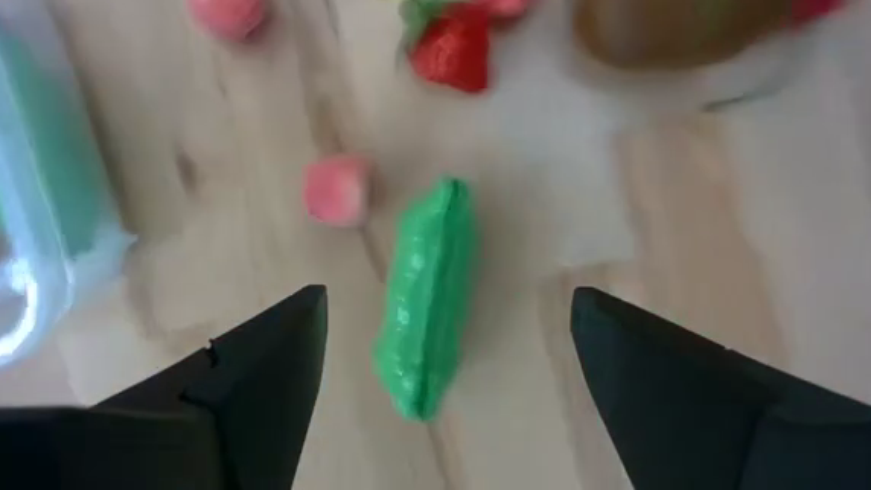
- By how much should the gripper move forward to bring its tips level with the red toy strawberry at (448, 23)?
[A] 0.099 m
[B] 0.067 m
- A
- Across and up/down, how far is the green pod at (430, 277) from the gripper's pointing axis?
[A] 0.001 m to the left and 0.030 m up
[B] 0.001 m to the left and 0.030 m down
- B
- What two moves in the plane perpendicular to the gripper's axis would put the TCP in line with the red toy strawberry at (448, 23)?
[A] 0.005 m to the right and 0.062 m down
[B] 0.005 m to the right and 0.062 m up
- B
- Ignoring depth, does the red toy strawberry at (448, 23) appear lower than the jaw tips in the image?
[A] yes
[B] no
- B
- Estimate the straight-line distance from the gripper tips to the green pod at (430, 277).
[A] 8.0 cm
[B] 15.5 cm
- A
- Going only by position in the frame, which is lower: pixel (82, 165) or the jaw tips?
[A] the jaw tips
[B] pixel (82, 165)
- A
